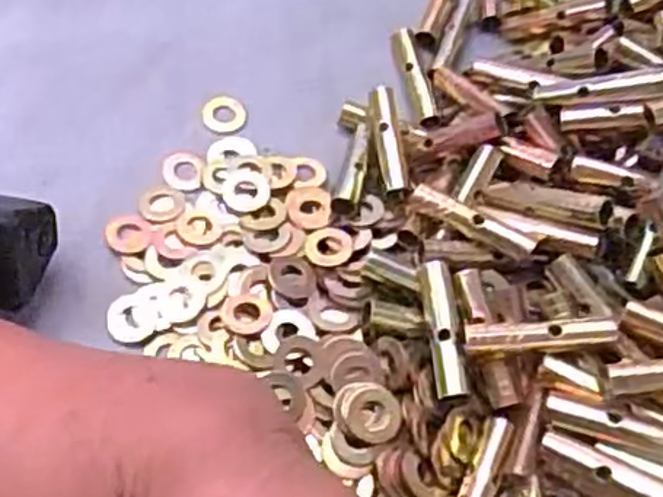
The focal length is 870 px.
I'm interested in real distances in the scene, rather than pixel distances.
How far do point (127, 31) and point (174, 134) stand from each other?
0.169 ft

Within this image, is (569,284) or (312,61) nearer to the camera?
(569,284)

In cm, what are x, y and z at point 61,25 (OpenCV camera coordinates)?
(-10.5, -8.7, 33.1)

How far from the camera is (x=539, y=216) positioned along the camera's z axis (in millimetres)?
288

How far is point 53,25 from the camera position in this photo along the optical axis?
33.0cm

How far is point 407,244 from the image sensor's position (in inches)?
11.73

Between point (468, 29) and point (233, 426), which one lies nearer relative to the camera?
point (233, 426)

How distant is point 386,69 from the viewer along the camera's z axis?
13.52 inches

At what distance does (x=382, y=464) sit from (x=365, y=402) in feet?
0.061

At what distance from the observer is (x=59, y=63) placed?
1.053 feet

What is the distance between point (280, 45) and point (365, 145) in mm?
63

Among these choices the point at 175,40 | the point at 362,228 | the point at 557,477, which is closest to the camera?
the point at 557,477

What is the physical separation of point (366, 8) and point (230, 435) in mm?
235

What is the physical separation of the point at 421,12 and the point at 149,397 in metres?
0.228

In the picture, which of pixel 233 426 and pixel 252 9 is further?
pixel 252 9

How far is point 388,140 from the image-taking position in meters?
0.313

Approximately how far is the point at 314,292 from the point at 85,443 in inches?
4.64

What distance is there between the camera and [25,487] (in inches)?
7.01

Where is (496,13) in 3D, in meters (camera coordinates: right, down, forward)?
(0.068, -0.097, 0.365)

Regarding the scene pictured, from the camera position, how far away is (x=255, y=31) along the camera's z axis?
1.148 ft

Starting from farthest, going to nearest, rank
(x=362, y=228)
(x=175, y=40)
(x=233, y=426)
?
(x=175, y=40)
(x=362, y=228)
(x=233, y=426)

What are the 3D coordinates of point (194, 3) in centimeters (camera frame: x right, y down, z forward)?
(-5.6, -10.1, 35.3)

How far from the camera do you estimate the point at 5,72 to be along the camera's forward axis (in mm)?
315
